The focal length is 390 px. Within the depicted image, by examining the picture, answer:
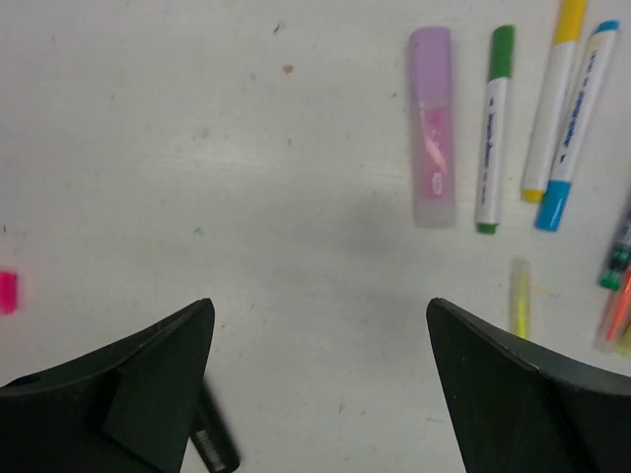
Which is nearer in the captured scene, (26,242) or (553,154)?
(553,154)

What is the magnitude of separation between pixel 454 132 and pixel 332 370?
175 millimetres

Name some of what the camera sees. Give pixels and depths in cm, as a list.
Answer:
- blue-capped pen (574, 123): 22.3 cm
- fat lilac pen (432, 128): 24.2 cm
- green-capped pen (493, 128): 23.3 cm
- thin yellow pen (520, 296): 24.2 cm
- yellow-capped pen (548, 99): 22.7 cm

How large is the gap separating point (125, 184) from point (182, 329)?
0.199 metres

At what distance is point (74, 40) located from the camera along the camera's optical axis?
0.879ft

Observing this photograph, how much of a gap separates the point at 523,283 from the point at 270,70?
21.1 centimetres

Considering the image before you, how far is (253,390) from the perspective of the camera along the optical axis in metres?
0.277

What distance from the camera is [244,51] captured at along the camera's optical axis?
25.2cm

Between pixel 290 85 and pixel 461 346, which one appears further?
pixel 290 85

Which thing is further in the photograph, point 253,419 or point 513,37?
point 253,419

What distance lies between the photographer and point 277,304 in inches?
10.52

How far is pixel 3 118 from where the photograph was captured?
0.924 ft

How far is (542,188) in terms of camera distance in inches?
9.00

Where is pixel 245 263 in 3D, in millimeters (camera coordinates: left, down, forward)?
(53, 14, 267)

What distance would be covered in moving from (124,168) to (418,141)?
203 millimetres

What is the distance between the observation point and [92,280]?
11.24 inches

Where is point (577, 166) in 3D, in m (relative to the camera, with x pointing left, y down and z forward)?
(-0.150, -0.045, 0.226)

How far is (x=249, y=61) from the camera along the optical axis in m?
0.252
